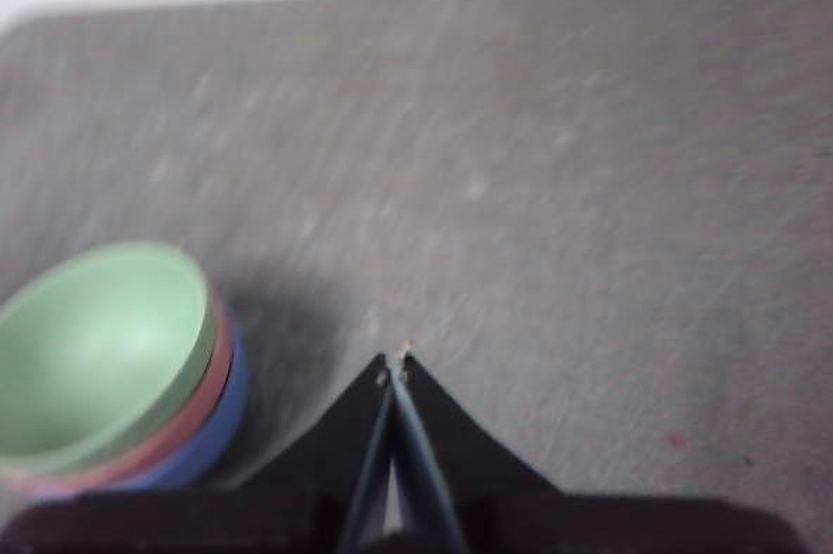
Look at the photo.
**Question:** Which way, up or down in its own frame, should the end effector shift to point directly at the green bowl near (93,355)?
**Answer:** down

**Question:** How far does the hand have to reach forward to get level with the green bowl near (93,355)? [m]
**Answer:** 0.275 meters

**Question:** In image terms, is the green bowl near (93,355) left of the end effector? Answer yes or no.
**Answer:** yes

